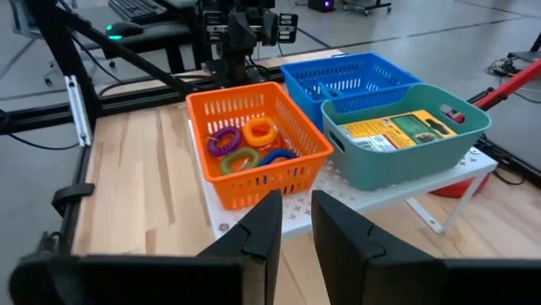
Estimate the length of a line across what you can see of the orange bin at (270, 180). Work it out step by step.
Real span ~ 11.5 cm
Opposite edges: (197, 157), (318, 130)
Apparent span = sqrt((318 - 197)**2 + (157 - 130)**2) = 124 px
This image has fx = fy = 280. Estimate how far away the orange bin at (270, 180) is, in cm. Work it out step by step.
Distance from the camera = focal length * real span / apparent span = 280 * 11.5 / 124 = 26.0 cm
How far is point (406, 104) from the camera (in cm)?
33.9
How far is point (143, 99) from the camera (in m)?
0.69
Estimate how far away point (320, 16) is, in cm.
453.6
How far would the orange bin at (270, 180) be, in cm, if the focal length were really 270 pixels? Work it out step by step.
Distance from the camera = focal length * real span / apparent span = 270 * 11.5 / 124 = 25.0 cm
